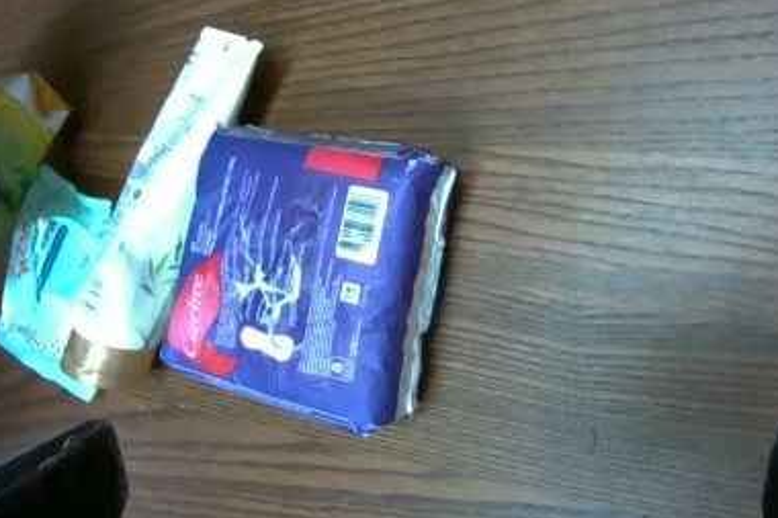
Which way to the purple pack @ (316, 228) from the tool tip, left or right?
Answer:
left
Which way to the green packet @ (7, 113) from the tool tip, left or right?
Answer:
left
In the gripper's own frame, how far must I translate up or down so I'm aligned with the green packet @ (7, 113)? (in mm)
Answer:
38 millimeters down
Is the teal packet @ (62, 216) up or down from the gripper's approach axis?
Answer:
down
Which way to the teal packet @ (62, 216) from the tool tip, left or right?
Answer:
left
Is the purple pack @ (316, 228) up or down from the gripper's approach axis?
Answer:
down
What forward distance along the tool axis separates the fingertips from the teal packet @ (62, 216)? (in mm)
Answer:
292 millimeters
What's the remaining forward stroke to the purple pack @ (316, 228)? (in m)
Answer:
0.197 meters
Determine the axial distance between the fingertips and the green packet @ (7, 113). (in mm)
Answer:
311 millimeters
